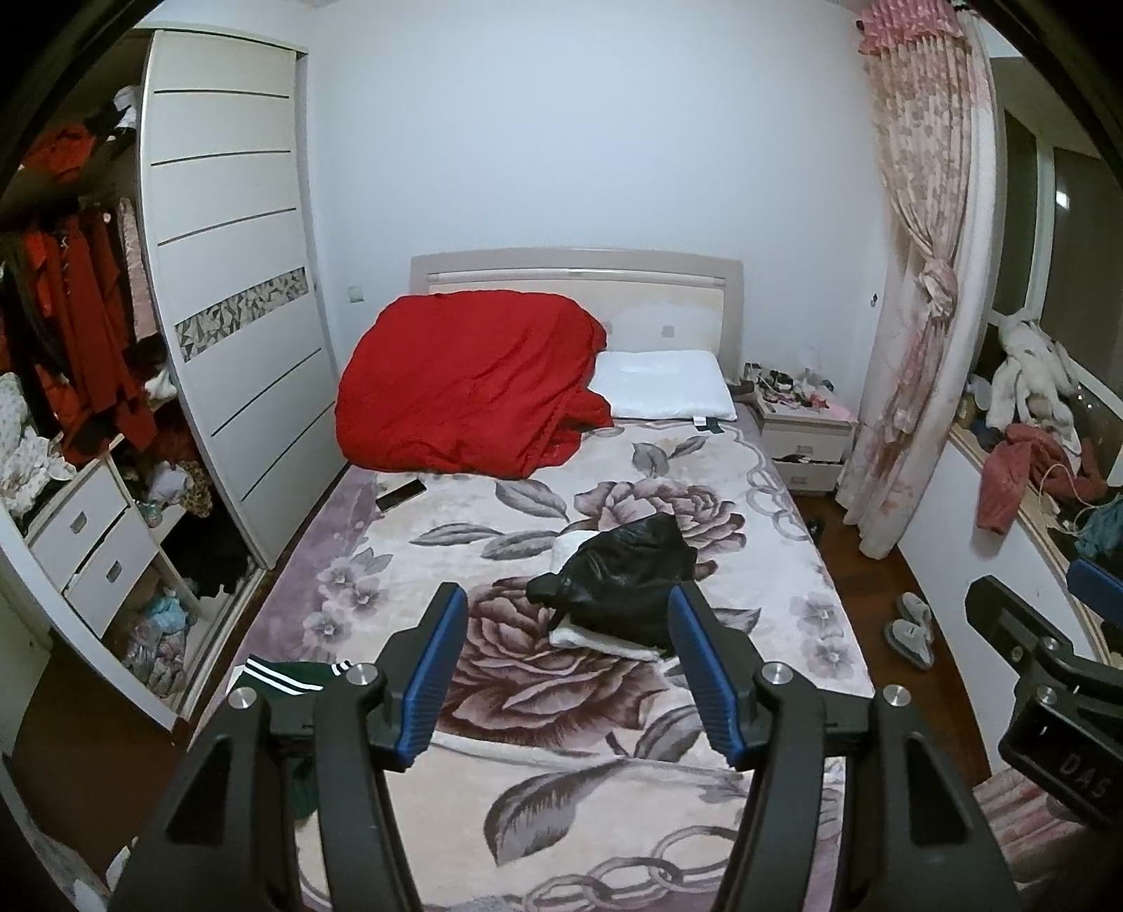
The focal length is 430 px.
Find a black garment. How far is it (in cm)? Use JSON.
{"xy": [622, 578], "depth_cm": 79.1}
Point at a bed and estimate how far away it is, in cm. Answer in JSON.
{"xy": [436, 532], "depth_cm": 109.2}
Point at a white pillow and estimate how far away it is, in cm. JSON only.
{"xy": [664, 384], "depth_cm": 156.5}
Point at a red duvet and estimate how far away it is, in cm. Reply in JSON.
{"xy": [466, 382], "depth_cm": 131.4}
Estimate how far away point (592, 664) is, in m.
0.783
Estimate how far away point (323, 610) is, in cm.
87.0
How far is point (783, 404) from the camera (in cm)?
168.7
